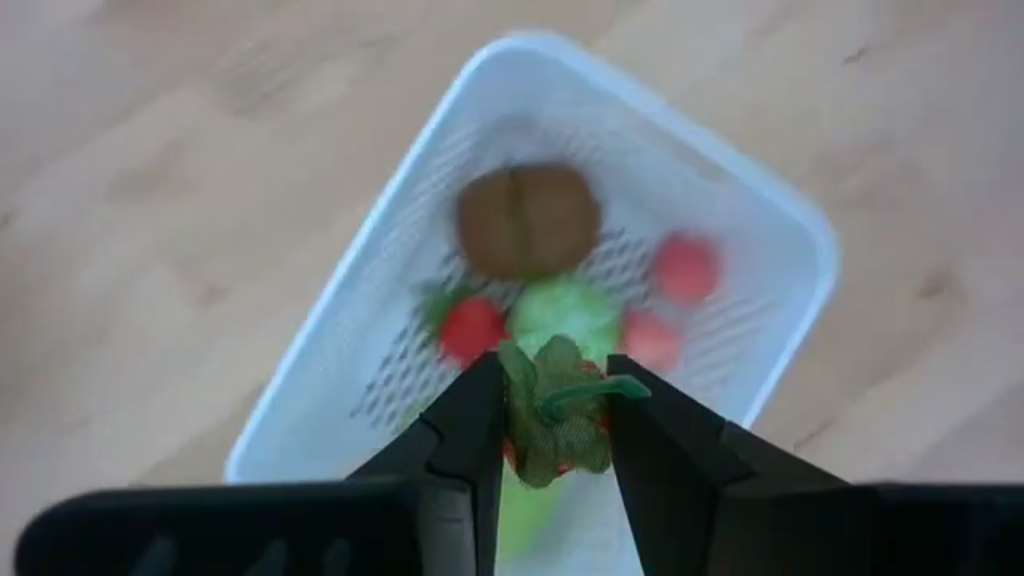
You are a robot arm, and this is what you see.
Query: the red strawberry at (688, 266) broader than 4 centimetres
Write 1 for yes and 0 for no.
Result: 0
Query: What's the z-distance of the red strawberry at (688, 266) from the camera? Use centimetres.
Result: 24.3 centimetres
